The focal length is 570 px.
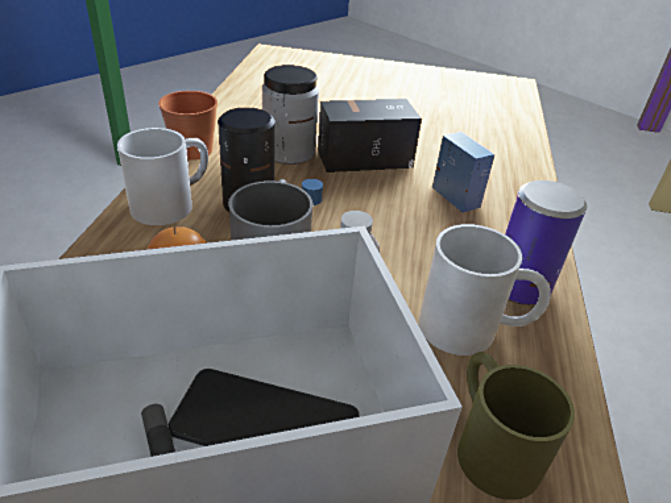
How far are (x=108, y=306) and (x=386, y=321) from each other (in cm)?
23.5

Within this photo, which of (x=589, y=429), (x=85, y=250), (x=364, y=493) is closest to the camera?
(x=364, y=493)

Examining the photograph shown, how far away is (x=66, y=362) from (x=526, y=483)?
399 mm

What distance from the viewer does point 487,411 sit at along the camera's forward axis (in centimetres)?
41.1

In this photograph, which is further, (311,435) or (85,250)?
(85,250)

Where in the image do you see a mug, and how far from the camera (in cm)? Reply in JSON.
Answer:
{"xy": [521, 410], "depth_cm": 47.2}

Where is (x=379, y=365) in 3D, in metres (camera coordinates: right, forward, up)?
(0.038, 0.495, -0.099)

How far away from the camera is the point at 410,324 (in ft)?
1.368

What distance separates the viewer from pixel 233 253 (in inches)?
18.95

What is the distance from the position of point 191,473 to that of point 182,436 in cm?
13.5

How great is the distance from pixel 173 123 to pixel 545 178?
1.764 feet

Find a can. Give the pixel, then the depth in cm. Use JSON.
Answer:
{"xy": [543, 232], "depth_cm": 56.2}

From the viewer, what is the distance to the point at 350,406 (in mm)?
488

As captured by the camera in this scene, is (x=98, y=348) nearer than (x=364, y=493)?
No

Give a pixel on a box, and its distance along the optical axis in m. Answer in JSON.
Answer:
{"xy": [463, 171], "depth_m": 0.737}

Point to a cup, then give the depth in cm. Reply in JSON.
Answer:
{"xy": [191, 121], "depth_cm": 77.5}

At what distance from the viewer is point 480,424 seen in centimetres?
42.1

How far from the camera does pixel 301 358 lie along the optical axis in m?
0.536

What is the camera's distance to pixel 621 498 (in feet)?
1.480

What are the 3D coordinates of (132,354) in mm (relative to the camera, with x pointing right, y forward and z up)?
(-187, 521, -95)

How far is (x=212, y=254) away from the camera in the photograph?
47.6cm
